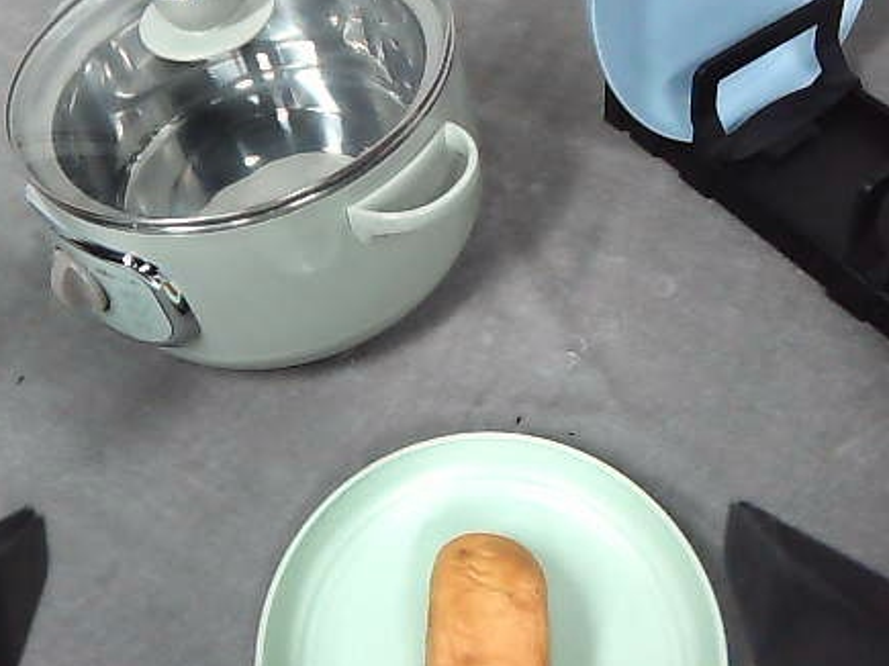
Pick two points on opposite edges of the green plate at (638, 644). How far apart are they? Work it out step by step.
Physical size ≈ 19.9 cm
Edges: (262, 620), (720, 620)
Size in the image = 720 − 262 = 458 px
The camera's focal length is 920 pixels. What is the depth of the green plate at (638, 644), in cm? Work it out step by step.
Depth = focal length × physical size / size in the image = 920 × 19.9 / 458 = 40.0 cm
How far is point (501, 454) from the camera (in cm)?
45.5
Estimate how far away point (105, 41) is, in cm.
54.6
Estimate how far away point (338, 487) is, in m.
0.481
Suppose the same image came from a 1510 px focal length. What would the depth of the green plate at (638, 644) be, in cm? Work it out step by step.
Depth = focal length × physical size / size in the image = 1510 × 19.9 / 458 = 65.6 cm
